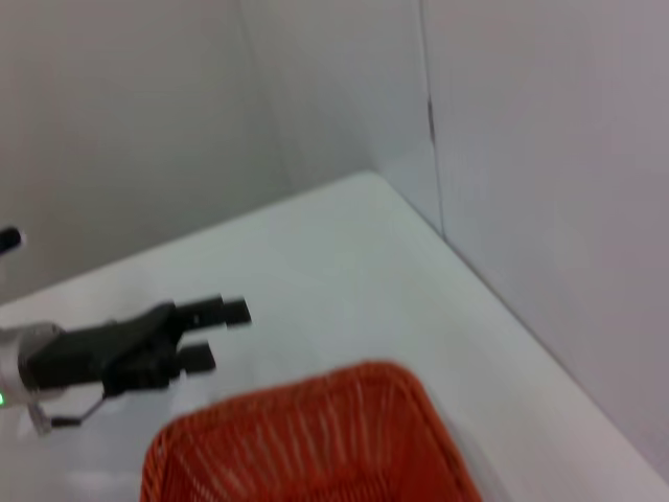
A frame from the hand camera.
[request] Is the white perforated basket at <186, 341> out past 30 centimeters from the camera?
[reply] I can't find the white perforated basket in this picture.
[request] Report the depth value at point <365, 229>. Answer in a sentence.
[reply] That's 73.8 centimeters.
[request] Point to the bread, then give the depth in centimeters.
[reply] I can't spot any bread.
[request] Locate the basket and estimate the distance from the camera (centimeters).
[reply] <314, 438>, 48.0 centimeters
